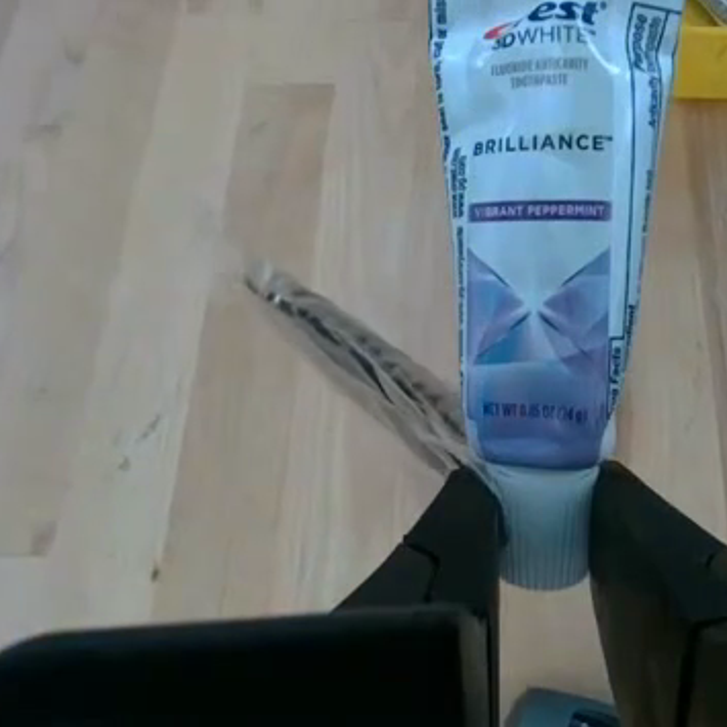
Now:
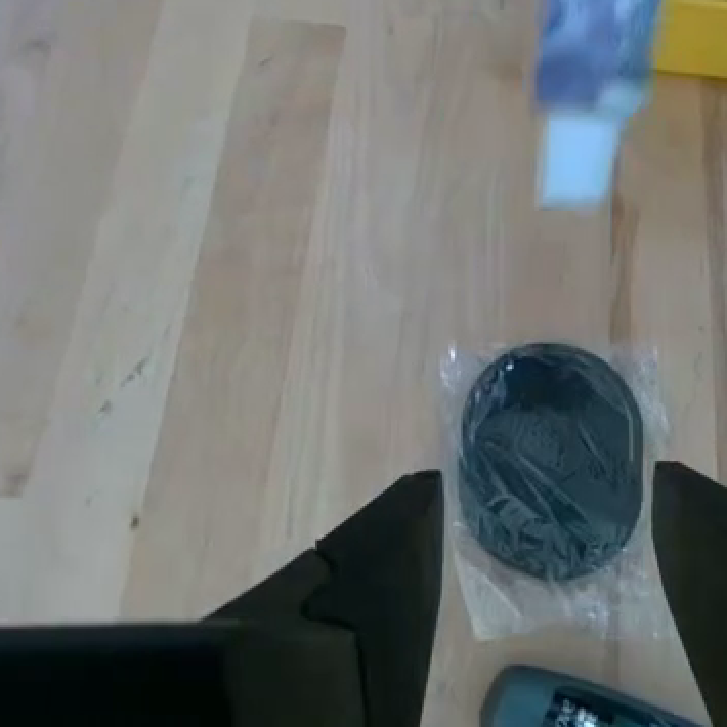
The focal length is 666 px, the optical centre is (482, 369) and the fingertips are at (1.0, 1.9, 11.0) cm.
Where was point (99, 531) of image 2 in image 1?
[121, 585]
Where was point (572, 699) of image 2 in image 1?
[589, 720]
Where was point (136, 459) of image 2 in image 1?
[154, 512]
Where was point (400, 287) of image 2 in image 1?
[398, 328]
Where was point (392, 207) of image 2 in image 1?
[386, 251]
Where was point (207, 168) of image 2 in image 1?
[209, 231]
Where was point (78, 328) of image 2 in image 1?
[95, 391]
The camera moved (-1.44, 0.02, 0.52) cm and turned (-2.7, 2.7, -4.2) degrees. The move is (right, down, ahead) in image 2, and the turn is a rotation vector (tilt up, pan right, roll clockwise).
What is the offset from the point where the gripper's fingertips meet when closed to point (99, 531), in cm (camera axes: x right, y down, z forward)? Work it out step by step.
Same point in image 1: (121, 585)
Lens distortion: small
Without the rotation = (121, 585) rotated by (2.7, -2.7, 4.2) degrees = (70, 528)
Disparity in x = 70 - 99 = -29 px
Pixels from centre = 70 - 482 = -412 px
Depth = (focal length * move right - pixels from centre * move ahead) / disparity = (666 * (-1.44) - (-412) * 0.52) / (-29) = (-959.04 - (-214.24)) / (-29) = -744.8 / (-29) = 25.7 cm
Right of the camera: about -15.0 cm
Down from the camera: about 6.3 cm
Offset = (right, down, depth) - fingertips = (-15.0, 6.3, 25.7) - (1.0, 1.9, 11.0) = (-16.0, 4.4, 14.7) cm
Between the fingers? no
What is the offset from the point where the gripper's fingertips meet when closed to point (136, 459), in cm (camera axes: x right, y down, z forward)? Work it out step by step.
Same point in image 1: (154, 512)
Lens distortion: small
Without the rotation = (154, 512) rotated by (2.7, -2.7, 4.2) degrees = (108, 457)
Disparity in x = 108 - 136 = -28 px
Pixels from centre = 108 - 482 = -374 px
Depth = (focal length * move right - pixels from centre * move ahead) / disparity = (666 * (-1.44) - (-374) * 0.52) / (-28) = (-959.04 - (-194.48)) / (-28) = -764.56 / (-28) = 27.3 cm
Right of the camera = (x - centre x) * depth / focal length = (136 - 482) * 27.3 / 666 = -14.2 cm
Down from the camera = (y - centre y) * depth / focal length = (459 - 369) * 27.3 / 666 = 3.7 cm
Offset = (right, down, depth) - fingertips = (-14.2, 3.7, 27.3) - (1.0, 1.9, 11.0) = (-15.2, 1.8, 16.3) cm
Between the fingers? no
